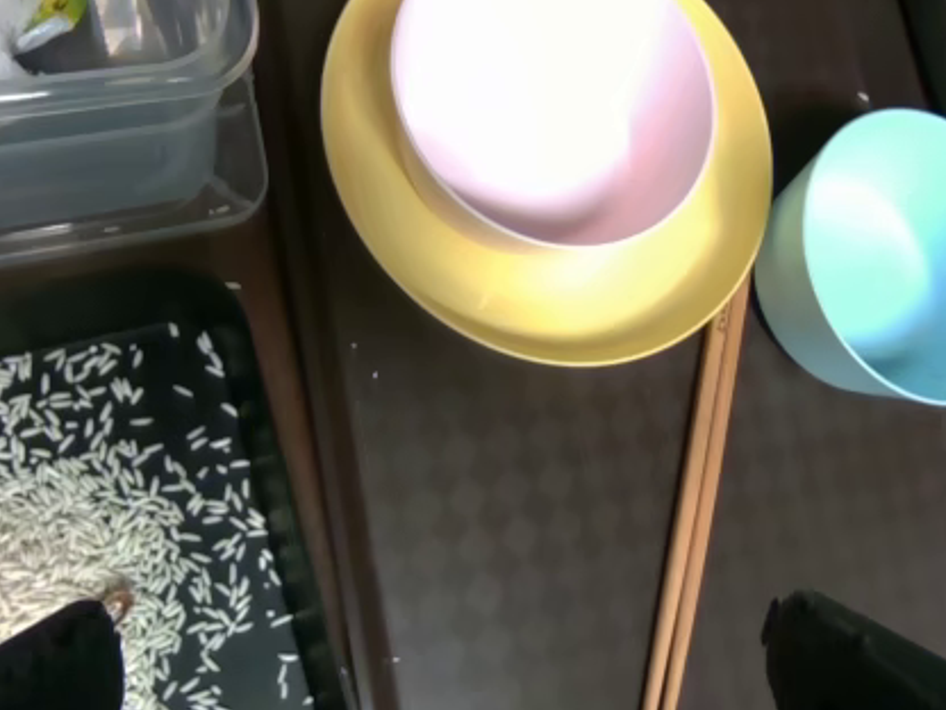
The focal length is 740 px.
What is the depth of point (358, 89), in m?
0.276
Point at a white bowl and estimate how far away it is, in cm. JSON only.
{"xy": [551, 67], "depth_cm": 30.5}
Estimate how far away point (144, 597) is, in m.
0.241
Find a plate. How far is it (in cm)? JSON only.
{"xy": [596, 306], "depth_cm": 29.6}
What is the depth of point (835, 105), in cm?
34.5
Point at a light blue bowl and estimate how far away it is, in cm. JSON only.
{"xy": [899, 262], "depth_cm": 33.3}
